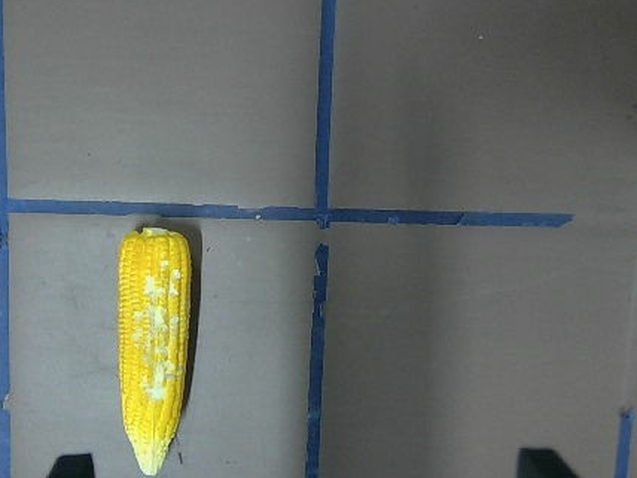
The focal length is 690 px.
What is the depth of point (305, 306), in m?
0.522
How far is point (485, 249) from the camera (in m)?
0.514
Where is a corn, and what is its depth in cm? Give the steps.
Pixel: (155, 255)
Endpoints: (154, 228), (154, 474)
Apparent span = 474 - 228 = 246 px
Actual span ≈ 18.3 cm
Distance from the camera = focal length * actual span / apparent span = 690 * 18.3 / 246 = 51.3 cm
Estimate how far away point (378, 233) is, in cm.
51.4
